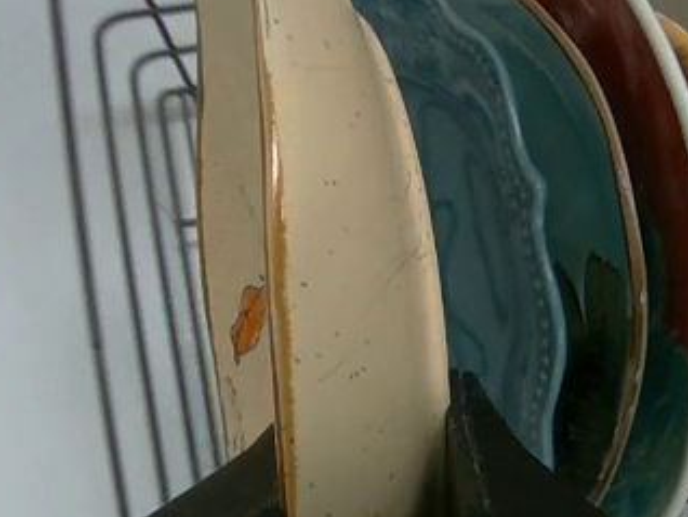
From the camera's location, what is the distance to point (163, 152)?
1.366 ft

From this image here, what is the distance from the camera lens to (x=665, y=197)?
20.4cm

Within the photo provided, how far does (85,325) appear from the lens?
15.66 inches

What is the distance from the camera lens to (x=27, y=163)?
1.355 feet

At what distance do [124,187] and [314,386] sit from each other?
1.105ft

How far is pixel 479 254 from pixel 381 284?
4.89 inches

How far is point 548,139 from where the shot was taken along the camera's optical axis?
21.5 centimetres

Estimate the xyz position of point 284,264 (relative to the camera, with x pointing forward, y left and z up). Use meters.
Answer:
(0.094, 0.006, -0.001)

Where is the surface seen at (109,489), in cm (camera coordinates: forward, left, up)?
(38.2, 10.2, -10.2)

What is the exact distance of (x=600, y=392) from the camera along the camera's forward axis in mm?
217

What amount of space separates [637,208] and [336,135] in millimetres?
130

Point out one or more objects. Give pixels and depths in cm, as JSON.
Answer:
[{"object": "teal plate", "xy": [500, 210], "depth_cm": 21.9}, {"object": "tan plate", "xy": [325, 189], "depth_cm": 10.2}]

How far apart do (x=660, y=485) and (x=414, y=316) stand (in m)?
0.14

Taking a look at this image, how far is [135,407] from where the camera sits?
391 mm

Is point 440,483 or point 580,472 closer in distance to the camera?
point 440,483

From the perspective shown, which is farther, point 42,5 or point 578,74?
point 42,5

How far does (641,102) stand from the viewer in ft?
0.68

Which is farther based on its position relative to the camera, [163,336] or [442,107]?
[163,336]
